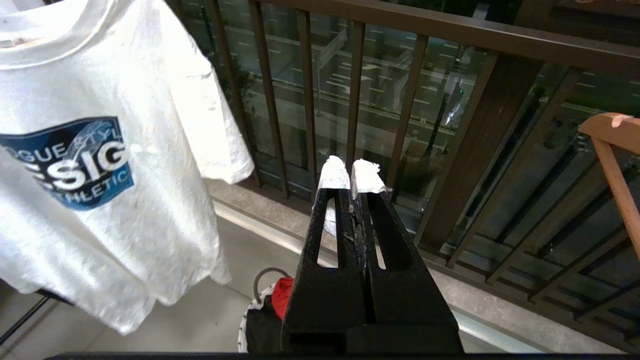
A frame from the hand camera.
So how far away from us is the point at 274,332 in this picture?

Roughly 89.3 centimeters

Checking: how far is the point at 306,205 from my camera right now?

Roughly 124.5 centimeters

